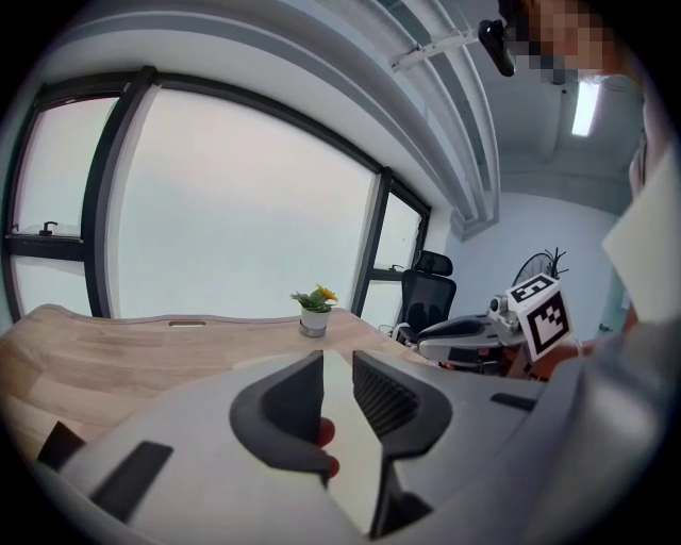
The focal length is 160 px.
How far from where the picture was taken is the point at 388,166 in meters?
1.134

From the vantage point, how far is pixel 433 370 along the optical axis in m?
0.067

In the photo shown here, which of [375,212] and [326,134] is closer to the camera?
[326,134]

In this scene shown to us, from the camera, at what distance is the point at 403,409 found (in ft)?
0.182

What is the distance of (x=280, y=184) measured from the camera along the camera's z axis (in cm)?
82.0

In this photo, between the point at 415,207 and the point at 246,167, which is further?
the point at 415,207

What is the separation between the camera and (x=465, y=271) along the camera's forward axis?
212.4 cm

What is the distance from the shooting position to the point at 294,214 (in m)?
0.916

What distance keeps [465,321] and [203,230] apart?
3.289 feet

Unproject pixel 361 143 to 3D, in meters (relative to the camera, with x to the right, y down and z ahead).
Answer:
(0.153, -0.869, 0.913)

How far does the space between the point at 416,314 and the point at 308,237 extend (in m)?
0.978

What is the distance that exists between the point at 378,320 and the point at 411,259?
2.663ft

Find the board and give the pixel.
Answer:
(343, 409)

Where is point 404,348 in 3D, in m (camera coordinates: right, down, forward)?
(0.255, 0.297, 0.560)

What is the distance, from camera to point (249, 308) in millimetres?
883

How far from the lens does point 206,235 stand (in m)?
0.663

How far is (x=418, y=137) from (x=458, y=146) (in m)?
0.304

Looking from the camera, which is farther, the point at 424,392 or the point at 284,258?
the point at 284,258
